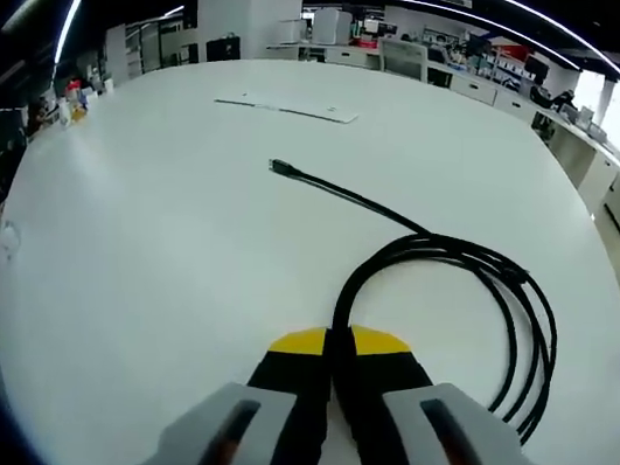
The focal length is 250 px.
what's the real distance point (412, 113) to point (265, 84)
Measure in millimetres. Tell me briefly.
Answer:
The distance from point (412, 113) to point (265, 84) is 361 millimetres.
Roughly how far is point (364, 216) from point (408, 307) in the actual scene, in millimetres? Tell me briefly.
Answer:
Point (364, 216) and point (408, 307) are 84 millimetres apart.
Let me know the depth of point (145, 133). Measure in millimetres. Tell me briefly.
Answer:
The distance from the camera to point (145, 133) is 342 millimetres.
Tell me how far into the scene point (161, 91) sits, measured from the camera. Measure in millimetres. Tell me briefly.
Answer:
Point (161, 91) lies at roughly 618 millimetres from the camera.
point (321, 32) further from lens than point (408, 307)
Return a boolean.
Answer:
true
